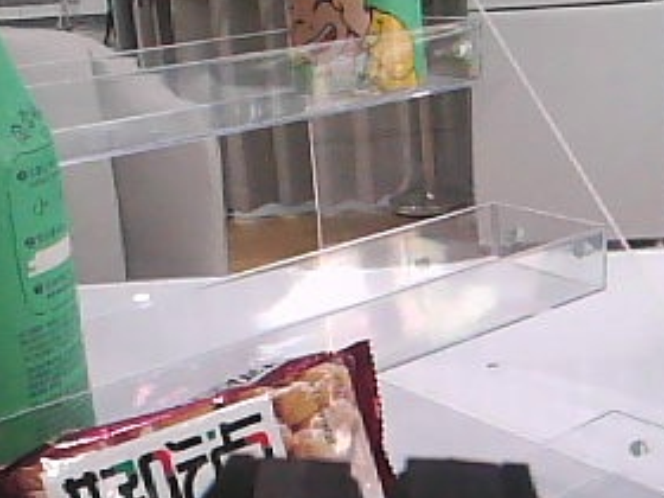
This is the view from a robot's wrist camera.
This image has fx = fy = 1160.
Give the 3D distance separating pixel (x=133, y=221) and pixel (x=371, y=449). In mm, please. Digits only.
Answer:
1313
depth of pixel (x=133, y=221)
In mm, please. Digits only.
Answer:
1686
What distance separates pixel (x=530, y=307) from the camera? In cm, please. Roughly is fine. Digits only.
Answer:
52
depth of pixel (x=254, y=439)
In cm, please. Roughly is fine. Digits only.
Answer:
38
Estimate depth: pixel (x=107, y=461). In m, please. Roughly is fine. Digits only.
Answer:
0.36
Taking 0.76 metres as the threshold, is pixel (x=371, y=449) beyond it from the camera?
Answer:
no
